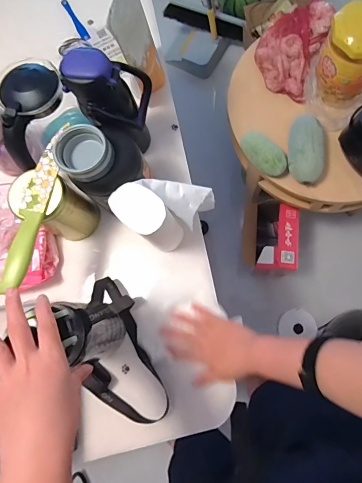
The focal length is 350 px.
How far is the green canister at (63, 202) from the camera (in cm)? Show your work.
Edges: (10, 186), (98, 225)
Actual span ≈ 16.0 cm
Span in the image = √((98 - 10)² + (225 - 186)²) = 96 px
Depth = focal length × actual span / span in the image = 350 × 16.0 / 96 = 58.3 cm
